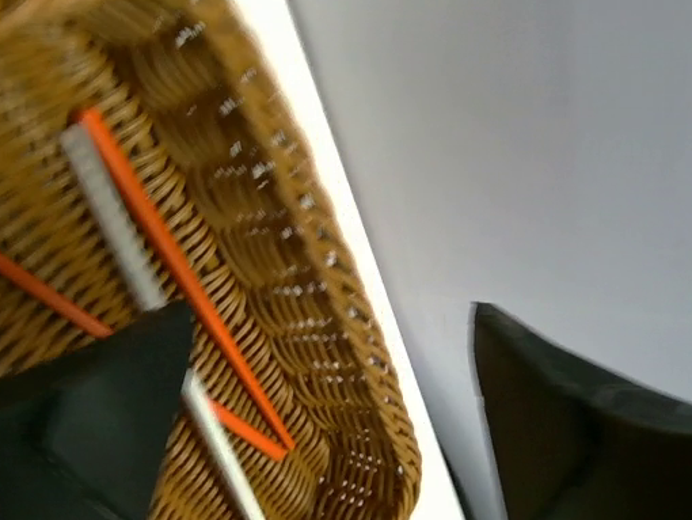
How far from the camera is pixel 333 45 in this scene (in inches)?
10.53

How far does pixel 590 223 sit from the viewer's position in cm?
25.5

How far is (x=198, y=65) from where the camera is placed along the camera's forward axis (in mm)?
161

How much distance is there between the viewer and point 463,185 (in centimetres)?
28.2

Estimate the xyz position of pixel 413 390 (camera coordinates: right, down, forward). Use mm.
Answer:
(51, 98, 401)

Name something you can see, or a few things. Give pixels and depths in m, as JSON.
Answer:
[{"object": "white chopstick", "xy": [109, 208], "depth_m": 0.182}, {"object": "tray", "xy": [333, 330], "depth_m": 0.230}]

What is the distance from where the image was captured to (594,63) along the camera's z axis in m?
0.21

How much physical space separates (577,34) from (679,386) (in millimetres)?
201

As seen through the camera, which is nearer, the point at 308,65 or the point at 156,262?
the point at 156,262

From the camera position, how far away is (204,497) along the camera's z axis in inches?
9.34

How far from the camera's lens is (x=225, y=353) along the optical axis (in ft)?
0.76

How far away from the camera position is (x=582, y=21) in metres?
0.20

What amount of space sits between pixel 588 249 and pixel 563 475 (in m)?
0.20

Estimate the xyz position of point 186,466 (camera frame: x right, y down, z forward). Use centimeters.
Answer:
(-6.7, 8.7, 22.5)

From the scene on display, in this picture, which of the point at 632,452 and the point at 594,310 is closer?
the point at 632,452

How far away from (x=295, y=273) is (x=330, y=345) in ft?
0.14

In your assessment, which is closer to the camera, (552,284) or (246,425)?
(246,425)

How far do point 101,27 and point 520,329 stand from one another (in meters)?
0.15
